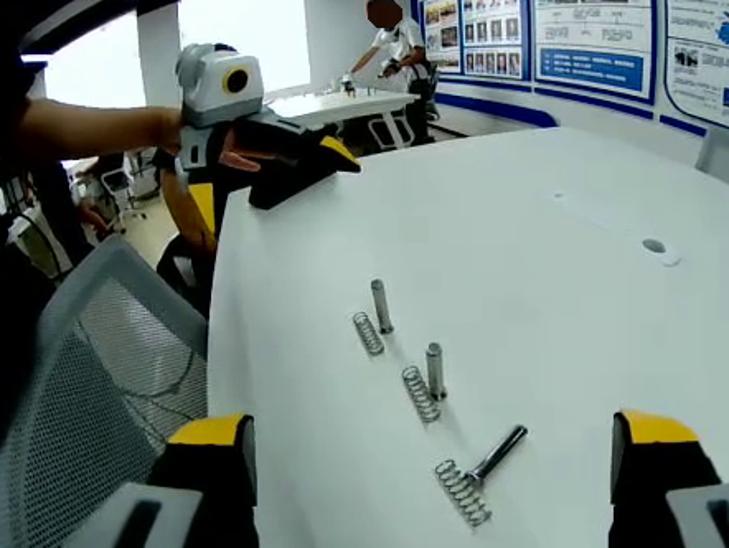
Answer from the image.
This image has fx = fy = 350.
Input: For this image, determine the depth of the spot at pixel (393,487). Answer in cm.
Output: 21.3 centimetres.
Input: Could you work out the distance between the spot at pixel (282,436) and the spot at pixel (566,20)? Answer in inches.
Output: I get 114.3 inches.
